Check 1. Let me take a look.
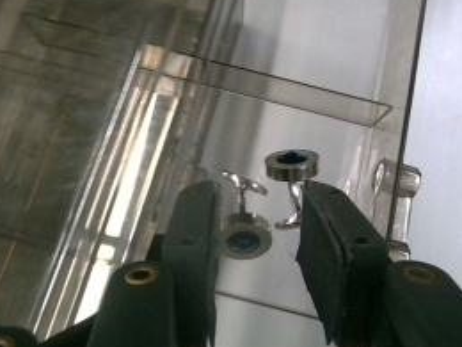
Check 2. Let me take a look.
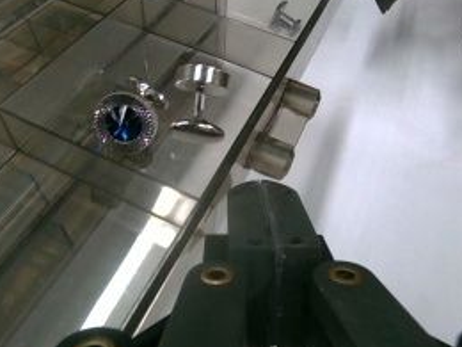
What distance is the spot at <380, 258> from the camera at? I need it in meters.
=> around 0.185 m
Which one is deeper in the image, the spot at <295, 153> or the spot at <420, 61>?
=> the spot at <420, 61>
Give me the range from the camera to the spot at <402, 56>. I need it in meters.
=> around 0.281 m
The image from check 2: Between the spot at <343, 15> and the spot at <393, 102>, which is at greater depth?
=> the spot at <343, 15>
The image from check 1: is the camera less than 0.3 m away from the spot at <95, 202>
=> yes
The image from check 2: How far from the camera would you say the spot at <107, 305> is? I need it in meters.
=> around 0.152 m
